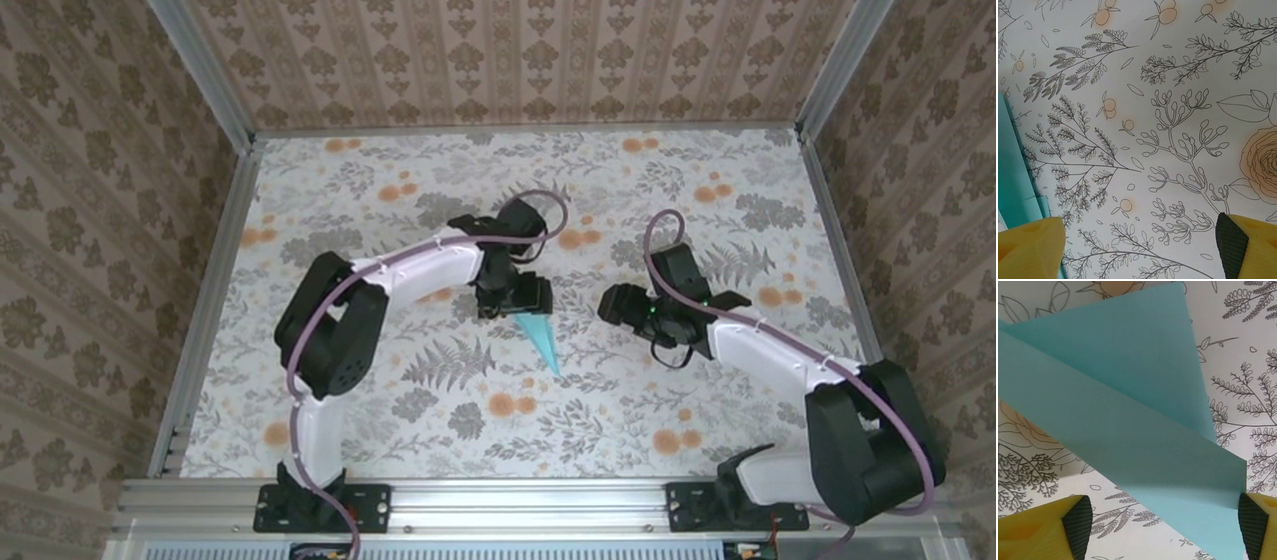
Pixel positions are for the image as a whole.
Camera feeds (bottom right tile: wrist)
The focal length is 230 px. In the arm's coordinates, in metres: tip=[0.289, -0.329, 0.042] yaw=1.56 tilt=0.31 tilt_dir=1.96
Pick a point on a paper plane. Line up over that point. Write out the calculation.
Paper plane: pixel (1123, 415)
Going straight down, the gripper lands at: (1161, 496)
Error right in the image: about -0.013 m
Error up in the image: about 0.038 m
Image right, in the arm's axes = (cos(yaw), sin(yaw)) = (cos(1.56), sin(1.56)) = (0.011, 1.000)
Image up, in the arm's axes = (-sin(yaw), cos(yaw)) = (-1.000, 0.011)
Move = error right * image right + error up * image up = -0.013 * (0.011, 1.000) + 0.038 * (-1.000, 0.011) = (-0.038, -0.013) m
Target = tip + move = (0.289, -0.329) + (-0.038, -0.013) = (0.251, -0.342) m
Length of the move = sqrt((-0.038)^2 + (-0.013)^2) = 0.040 m
Lined up already (within 0.02 m)? 0.040 >= 0.02, so no
